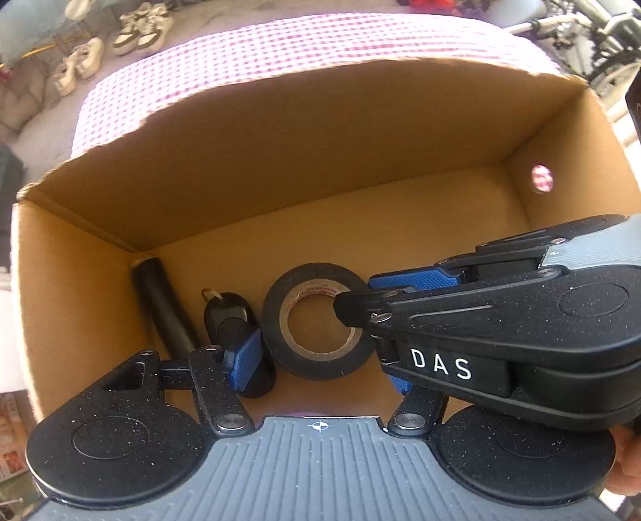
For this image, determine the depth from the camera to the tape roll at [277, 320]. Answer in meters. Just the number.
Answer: 0.143
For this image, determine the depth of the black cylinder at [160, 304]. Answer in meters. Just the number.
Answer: 0.151
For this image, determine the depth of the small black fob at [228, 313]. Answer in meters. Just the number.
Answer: 0.154
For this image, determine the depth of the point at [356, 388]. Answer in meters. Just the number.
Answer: 0.165
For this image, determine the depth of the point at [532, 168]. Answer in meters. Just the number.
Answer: 0.175
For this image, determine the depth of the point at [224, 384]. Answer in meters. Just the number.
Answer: 0.078
